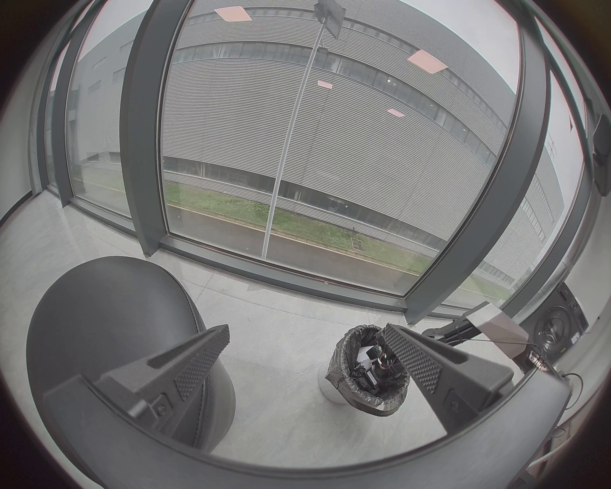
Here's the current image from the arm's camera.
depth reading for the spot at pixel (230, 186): 59.6 centimetres
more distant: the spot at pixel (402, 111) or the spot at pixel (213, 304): The spot at pixel (213, 304)
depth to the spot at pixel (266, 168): 55.2 centimetres
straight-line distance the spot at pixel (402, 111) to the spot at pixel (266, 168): 51.1 centimetres
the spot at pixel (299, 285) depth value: 74.8 centimetres
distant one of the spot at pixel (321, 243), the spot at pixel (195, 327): The spot at pixel (321, 243)
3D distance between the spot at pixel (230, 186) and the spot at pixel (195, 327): 57.8 centimetres
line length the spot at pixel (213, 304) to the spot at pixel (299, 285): 38.1 centimetres
